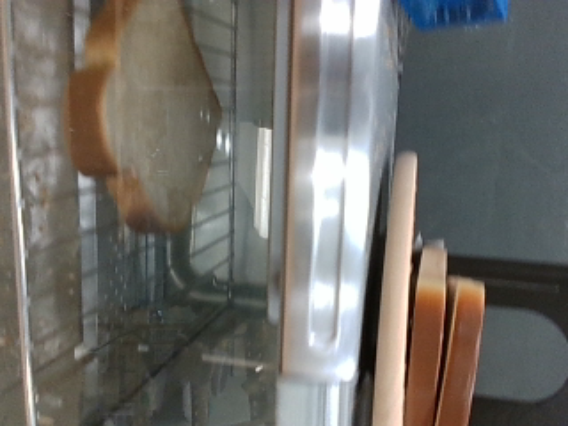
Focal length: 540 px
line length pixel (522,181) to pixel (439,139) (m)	0.08
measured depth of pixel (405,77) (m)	0.49
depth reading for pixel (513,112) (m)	0.47
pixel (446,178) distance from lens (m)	0.49
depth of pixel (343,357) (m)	0.14
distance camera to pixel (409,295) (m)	0.25
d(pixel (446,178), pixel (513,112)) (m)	0.08
